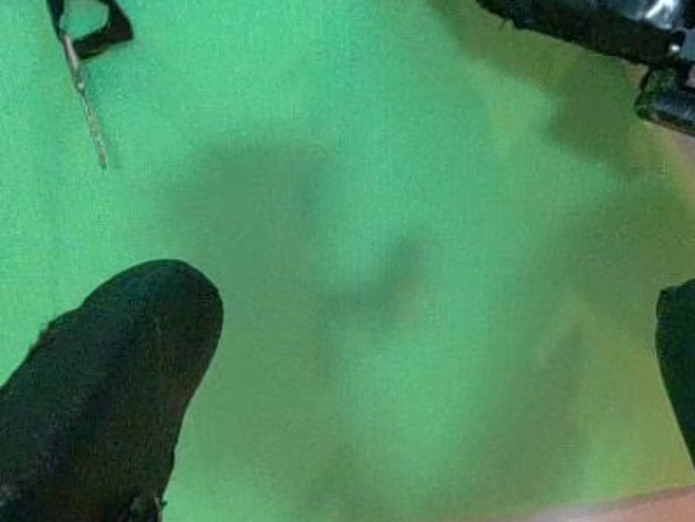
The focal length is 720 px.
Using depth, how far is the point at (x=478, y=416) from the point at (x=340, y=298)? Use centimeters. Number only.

10.0

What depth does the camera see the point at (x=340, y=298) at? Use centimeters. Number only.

30.0

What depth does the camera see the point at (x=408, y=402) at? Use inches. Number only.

13.2

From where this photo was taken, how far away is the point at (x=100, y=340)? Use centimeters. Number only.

7.7

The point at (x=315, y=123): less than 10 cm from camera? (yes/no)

no

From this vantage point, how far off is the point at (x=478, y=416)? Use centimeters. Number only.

34.6

